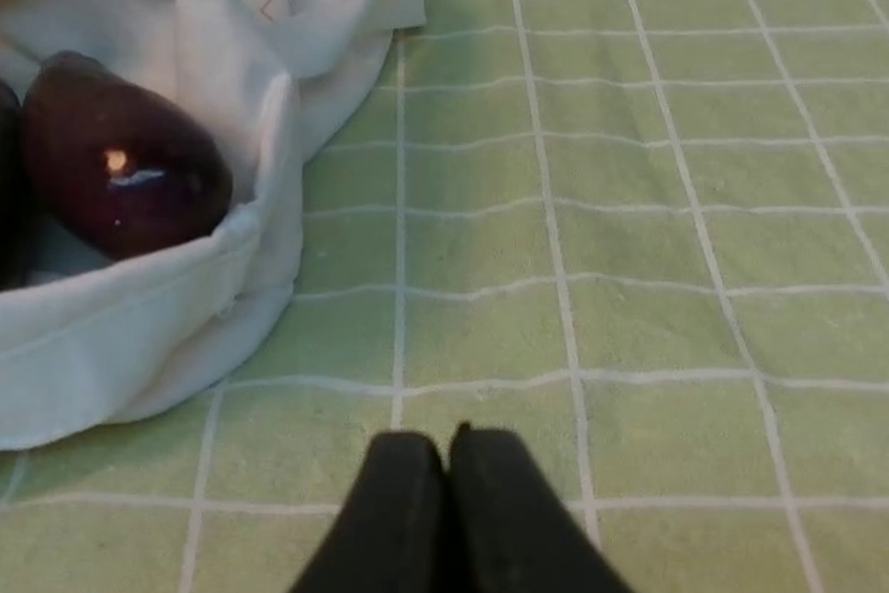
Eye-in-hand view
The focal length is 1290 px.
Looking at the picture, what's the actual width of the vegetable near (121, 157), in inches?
2.3 inches

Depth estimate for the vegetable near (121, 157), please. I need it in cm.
32.3 centimeters

